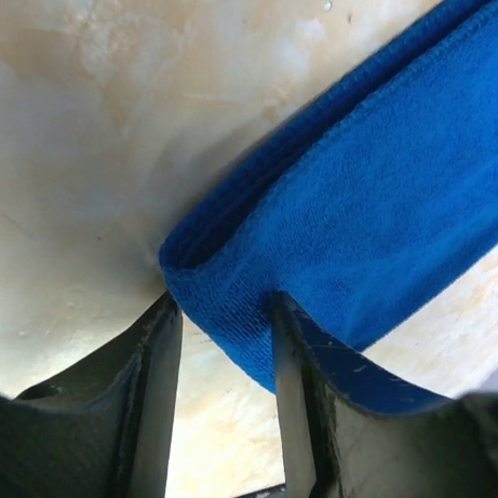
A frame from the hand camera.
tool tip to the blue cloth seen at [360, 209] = 6.1 cm
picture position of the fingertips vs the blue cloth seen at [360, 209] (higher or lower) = lower
